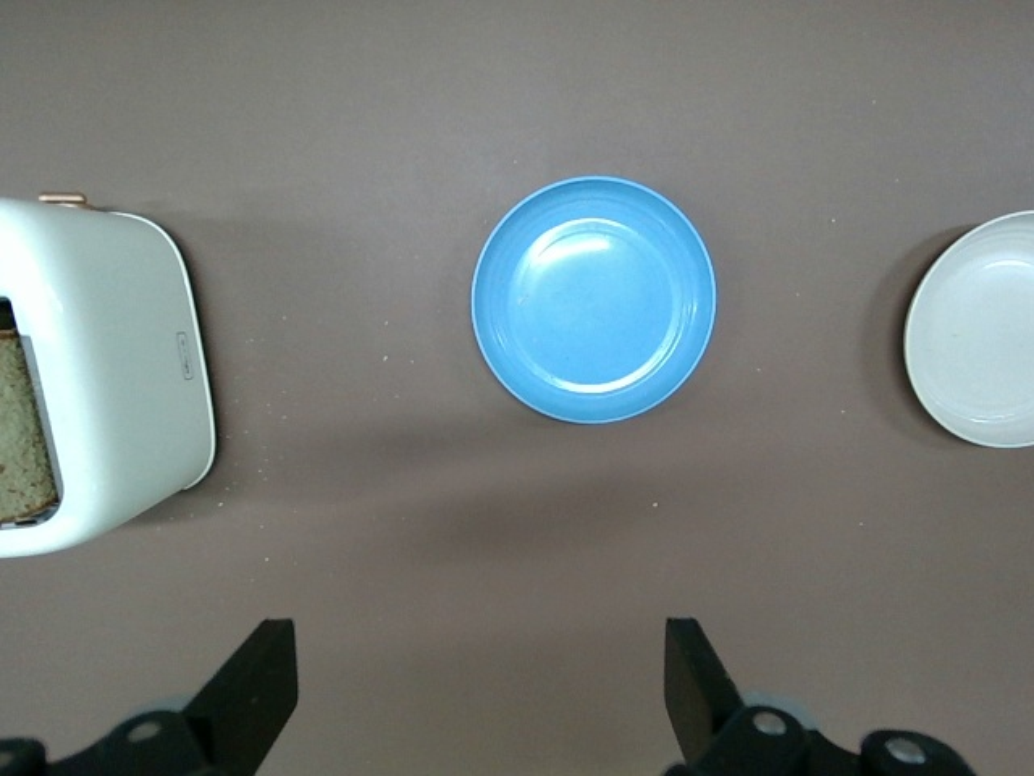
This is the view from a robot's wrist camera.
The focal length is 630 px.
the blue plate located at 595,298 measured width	19.9 cm
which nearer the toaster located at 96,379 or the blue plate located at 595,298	the toaster
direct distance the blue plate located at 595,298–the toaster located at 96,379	35.9 cm
